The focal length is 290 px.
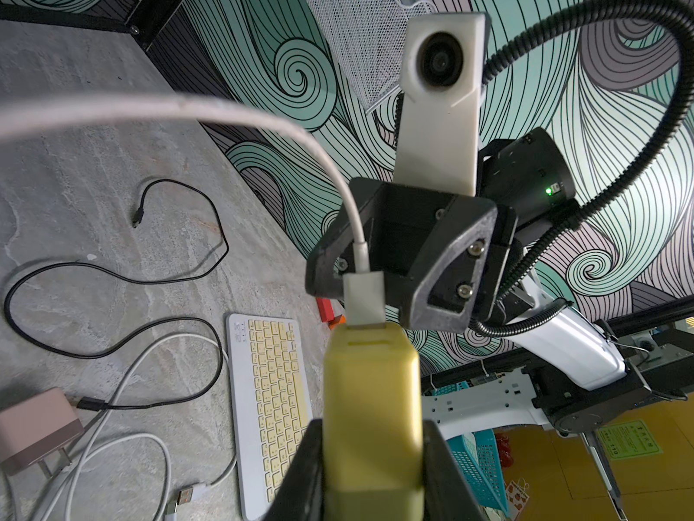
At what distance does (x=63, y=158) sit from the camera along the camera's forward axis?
368 mm

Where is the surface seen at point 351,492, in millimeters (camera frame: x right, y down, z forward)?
(2, 54, 71)

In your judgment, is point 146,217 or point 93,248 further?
point 146,217

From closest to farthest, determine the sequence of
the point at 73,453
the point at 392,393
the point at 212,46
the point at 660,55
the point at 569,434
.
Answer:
the point at 392,393, the point at 73,453, the point at 569,434, the point at 660,55, the point at 212,46

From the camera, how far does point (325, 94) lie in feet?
1.870

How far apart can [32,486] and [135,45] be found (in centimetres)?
58.5

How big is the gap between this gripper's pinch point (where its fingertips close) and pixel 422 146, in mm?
137

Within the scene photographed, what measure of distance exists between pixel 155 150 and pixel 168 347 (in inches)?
11.21

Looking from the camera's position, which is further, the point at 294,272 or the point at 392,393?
the point at 294,272

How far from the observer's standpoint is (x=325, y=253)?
122 millimetres

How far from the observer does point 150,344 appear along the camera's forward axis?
1.173 ft

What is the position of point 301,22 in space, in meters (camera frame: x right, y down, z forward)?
(-0.076, -0.387, 0.522)

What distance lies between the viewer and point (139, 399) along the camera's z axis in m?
0.328

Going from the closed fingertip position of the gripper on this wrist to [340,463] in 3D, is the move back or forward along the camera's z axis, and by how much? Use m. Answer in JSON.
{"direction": "back", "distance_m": 0.022}

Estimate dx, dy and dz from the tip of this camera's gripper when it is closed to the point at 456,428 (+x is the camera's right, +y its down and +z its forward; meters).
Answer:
(0.172, 0.203, 0.363)

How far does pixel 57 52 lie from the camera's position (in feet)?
1.360

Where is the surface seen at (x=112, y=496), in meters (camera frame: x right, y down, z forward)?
(-0.214, 0.203, 0.282)

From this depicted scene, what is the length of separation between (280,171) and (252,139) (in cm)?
8.0

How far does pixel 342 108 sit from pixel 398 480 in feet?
1.974

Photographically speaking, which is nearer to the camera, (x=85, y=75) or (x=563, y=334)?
(x=563, y=334)

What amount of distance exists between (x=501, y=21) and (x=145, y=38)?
61.6 cm

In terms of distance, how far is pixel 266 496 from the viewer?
0.383 meters

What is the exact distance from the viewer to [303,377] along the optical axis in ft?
1.700

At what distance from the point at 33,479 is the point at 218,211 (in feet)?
1.199

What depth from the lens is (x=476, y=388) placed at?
46.2 centimetres

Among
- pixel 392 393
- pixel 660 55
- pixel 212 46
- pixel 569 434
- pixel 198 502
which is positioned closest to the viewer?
pixel 392 393

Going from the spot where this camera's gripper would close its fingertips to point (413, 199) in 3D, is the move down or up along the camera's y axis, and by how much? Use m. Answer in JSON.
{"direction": "up", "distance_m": 0.085}
